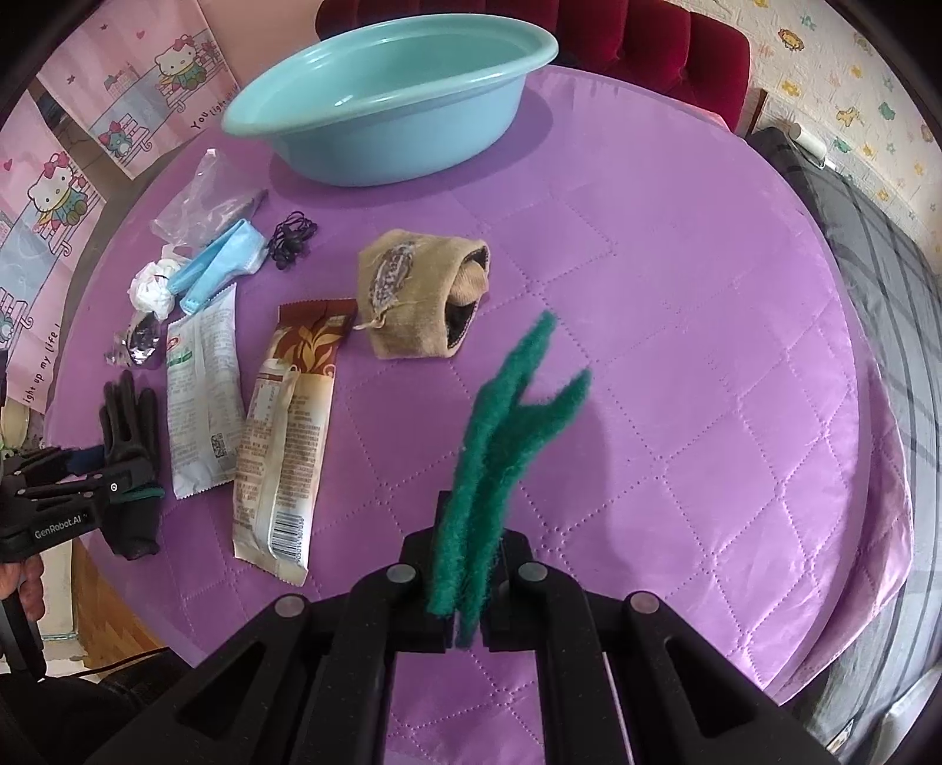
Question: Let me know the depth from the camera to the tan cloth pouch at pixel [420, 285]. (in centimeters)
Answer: 15.9 cm from the camera.

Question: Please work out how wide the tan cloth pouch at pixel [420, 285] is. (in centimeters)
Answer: Roughly 6.3 cm.

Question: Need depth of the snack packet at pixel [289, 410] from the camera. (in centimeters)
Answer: Around 17.7 cm.

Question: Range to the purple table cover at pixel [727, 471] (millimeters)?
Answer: It's about 148 mm away.

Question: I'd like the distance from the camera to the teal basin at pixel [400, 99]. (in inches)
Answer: It's about 5.2 in away.

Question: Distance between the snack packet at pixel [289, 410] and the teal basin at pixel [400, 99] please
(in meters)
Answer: They're about 0.175 m apart.

